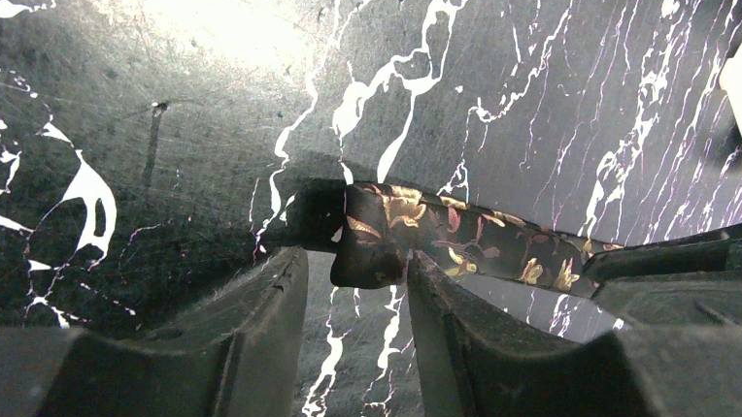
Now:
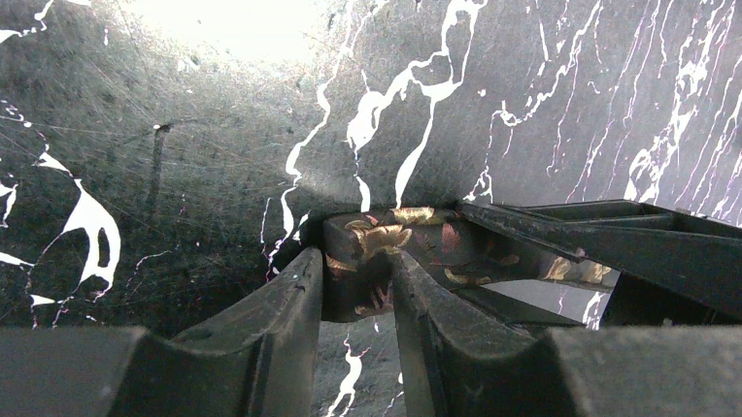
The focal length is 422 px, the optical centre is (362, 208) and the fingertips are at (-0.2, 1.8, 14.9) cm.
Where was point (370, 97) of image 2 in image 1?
[355, 87]
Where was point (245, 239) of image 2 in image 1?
[234, 216]
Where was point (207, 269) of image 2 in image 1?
[197, 243]
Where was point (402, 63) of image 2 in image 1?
[385, 57]
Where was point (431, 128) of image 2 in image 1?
[411, 120]
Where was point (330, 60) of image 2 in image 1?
[318, 51]
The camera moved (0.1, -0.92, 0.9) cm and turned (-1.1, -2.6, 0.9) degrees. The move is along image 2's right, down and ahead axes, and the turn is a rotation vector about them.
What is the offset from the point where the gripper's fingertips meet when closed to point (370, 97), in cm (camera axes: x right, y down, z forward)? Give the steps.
Same point in image 1: (355, 87)
Lens distortion: small
Without the rotation = (355, 87) rotated by (1.1, 2.6, -0.9) degrees = (372, 78)
Shift in y = 78 - 97 = -19 px
Pixels from centre = 78 - 208 = -130 px
Depth = (focal length * move down - pixels from centre * move ahead) / shift = (422 * (-0.92) - (-130) * 0.9) / (-19) = (-388.24 - (-117)) / (-19) = -271.24 / (-19) = 14.3 cm
Right of the camera = (x - centre x) * depth / focal length = (370 - 362) * 14.3 / 422 = 0.3 cm
Down from the camera = (y - centre y) * depth / focal length = (97 - 208) * 14.3 / 422 = -3.8 cm
Offset = (right, down, depth) - fingertips = (0.3, -3.8, 14.3) - (-0.2, 1.8, 14.9) = (0.5, -5.6, -0.6) cm
Between the fingers? no
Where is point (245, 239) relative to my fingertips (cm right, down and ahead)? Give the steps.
Same point in image 1: (234, 216)
Lens distortion: small
Without the rotation = (234, 216) rotated by (1.1, 2.6, -0.9) degrees = (255, 210)
Shift in y = 210 - 239 = -29 px
Pixels from centre = 210 - 208 = 2 px
Depth = (focal length * move down - pixels from centre * move ahead) / shift = (422 * (-0.92) - 2 * 0.9) / (-29) = (-388.24 - 1.8) / (-29) = -390.04 / (-29) = 13.4 cm
Right of the camera = (x - centre x) * depth / focal length = (245 - 362) * 13.4 / 422 = -3.7 cm
Down from the camera = (y - centre y) * depth / focal length = (239 - 208) * 13.4 / 422 = 1.0 cm
Offset = (right, down, depth) - fingertips = (-3.7, 1.0, 13.4) - (-0.2, 1.8, 14.9) = (-3.5, -0.8, -1.5) cm
Between the fingers? maybe
